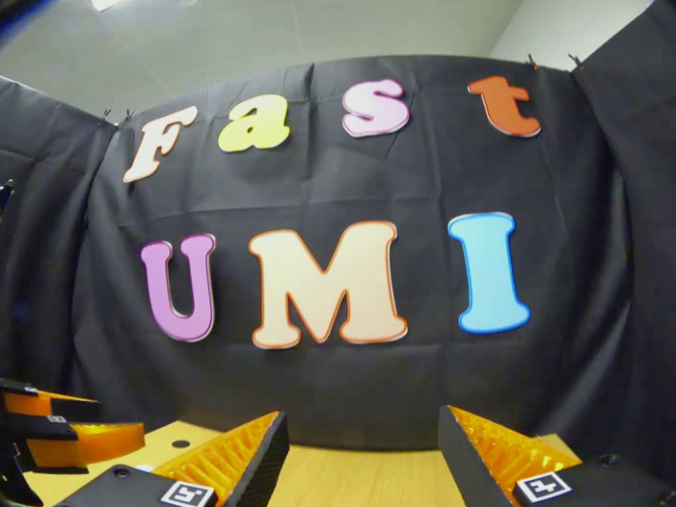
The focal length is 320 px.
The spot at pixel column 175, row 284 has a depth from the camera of 791 mm.
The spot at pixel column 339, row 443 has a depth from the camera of 649 mm.
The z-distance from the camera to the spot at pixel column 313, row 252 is 756 mm.
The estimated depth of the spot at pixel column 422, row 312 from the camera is 680 mm.
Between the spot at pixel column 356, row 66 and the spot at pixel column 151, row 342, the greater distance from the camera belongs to the spot at pixel column 356, row 66.
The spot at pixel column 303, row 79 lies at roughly 916 mm from the camera.
